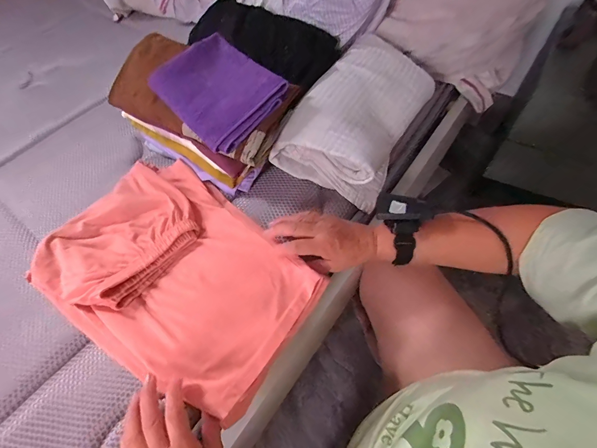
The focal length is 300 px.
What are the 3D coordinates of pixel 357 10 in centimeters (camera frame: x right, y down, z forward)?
(9.1, -33.0, 46.6)

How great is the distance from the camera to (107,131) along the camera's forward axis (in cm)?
56.4

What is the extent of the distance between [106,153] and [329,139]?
423 mm

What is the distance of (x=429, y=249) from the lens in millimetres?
417

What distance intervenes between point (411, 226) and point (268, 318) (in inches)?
8.57

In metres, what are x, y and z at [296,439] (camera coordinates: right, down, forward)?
(-0.005, 0.527, 0.740)

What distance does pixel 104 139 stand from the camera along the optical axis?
22.19 inches

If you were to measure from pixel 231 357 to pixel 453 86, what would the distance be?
626mm

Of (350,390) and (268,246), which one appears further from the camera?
(350,390)

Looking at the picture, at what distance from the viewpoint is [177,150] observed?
0.498 metres

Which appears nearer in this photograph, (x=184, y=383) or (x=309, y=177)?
(x=184, y=383)

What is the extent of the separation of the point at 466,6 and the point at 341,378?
32.24 inches

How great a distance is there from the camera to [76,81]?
706 millimetres

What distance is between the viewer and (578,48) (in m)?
0.617

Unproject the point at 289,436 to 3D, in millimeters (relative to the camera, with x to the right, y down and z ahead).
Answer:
(-23, 523, 744)

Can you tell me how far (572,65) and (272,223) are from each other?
77.3 cm

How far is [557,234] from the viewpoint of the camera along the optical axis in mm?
309

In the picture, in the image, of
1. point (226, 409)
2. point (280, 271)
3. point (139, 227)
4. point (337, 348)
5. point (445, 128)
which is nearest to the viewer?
point (226, 409)

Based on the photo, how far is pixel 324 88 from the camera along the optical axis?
46.3 centimetres

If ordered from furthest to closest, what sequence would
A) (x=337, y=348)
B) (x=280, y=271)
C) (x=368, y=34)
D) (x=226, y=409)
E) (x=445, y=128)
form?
(x=337, y=348)
(x=445, y=128)
(x=368, y=34)
(x=280, y=271)
(x=226, y=409)

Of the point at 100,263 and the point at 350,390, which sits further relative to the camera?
the point at 350,390

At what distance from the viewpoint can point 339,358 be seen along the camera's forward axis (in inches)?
31.93

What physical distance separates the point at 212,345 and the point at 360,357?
0.550 m
